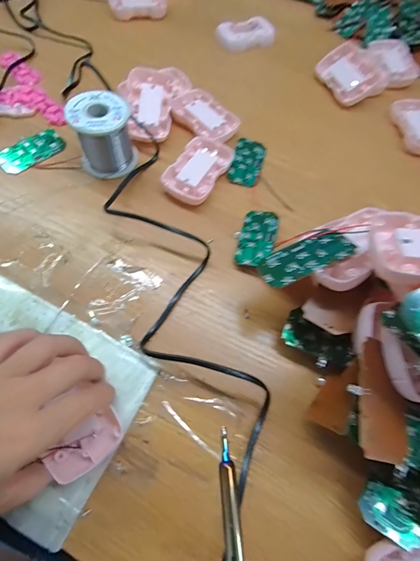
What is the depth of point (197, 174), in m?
0.351
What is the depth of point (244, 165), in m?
0.374
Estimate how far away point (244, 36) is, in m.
0.473
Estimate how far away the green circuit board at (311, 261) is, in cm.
24.8
